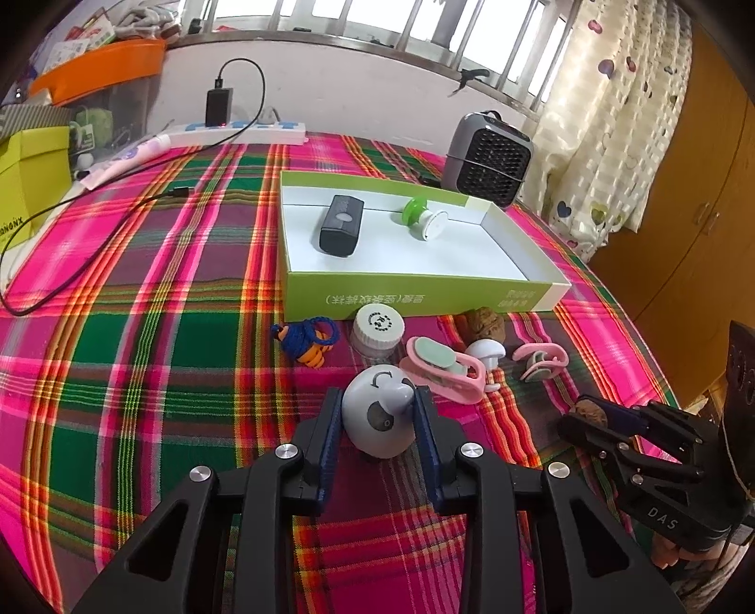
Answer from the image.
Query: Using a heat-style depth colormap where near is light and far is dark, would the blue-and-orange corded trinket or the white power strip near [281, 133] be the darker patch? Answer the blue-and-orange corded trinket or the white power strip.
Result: The white power strip
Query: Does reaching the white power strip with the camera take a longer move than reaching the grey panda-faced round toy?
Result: Yes
